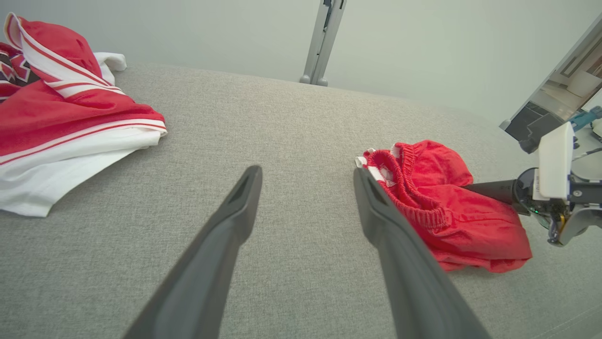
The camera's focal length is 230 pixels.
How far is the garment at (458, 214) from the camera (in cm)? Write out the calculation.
True span ≈ 17.0 cm
Endpoints: (398, 143), (505, 271)
Apparent span = √((505 - 398)² + (271 - 143)²) = 167 px
Distance from the camera = focal length × true span / apparent span = 230 × 17.0 / 167 = 23.4 cm
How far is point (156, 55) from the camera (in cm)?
69.6
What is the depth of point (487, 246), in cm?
20.7
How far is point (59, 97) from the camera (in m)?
0.21
